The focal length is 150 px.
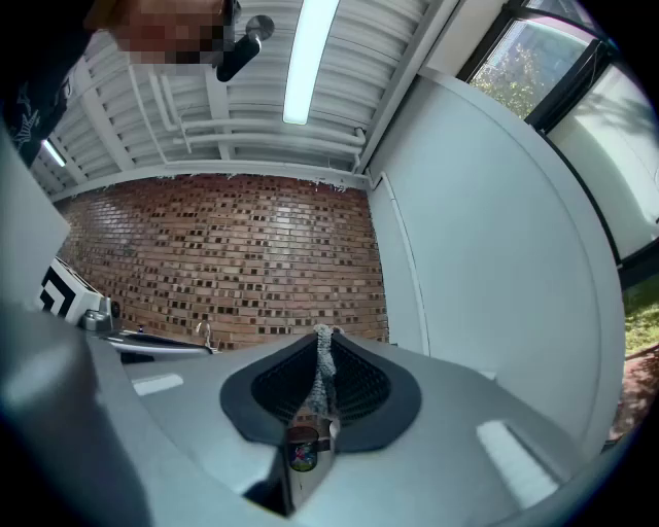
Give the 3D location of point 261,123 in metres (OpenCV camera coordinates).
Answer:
(-0.578, -1.179, 1.034)

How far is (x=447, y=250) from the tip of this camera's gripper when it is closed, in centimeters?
91.6

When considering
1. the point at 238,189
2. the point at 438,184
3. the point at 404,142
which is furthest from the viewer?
the point at 238,189

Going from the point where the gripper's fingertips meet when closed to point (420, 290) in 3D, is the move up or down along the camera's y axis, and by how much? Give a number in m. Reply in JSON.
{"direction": "down", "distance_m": 0.153}

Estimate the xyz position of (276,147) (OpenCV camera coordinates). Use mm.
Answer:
(-584, -1268, 1511)

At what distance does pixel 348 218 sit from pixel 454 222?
0.925 m

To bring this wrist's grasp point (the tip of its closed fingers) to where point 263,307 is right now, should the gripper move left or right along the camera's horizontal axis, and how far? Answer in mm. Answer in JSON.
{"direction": "left", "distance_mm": 436}

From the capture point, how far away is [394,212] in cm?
114.1

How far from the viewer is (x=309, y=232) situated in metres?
1.296

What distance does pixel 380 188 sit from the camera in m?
1.400

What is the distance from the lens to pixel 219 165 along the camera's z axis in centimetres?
124.6

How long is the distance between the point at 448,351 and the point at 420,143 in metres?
1.326

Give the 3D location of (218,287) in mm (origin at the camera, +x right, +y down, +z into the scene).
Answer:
(-767, 207, 956)

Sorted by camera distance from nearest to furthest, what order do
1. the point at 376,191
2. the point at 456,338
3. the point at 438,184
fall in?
the point at 456,338
the point at 438,184
the point at 376,191

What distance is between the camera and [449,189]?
0.697 metres

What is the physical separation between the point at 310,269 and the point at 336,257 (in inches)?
9.37

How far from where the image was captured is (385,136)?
1.257m

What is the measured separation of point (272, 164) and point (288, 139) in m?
0.281

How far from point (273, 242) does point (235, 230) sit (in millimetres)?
336

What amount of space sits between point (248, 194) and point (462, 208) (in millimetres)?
1602

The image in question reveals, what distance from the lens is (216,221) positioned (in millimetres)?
1115

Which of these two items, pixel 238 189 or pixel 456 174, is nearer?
pixel 456 174

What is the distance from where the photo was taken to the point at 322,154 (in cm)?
165.3

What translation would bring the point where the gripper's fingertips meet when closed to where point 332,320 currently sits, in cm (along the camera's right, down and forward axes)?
(3.9, 40.0, 97.5)

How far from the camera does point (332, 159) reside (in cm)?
170.7

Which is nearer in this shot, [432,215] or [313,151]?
[432,215]

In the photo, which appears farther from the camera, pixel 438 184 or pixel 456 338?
pixel 438 184
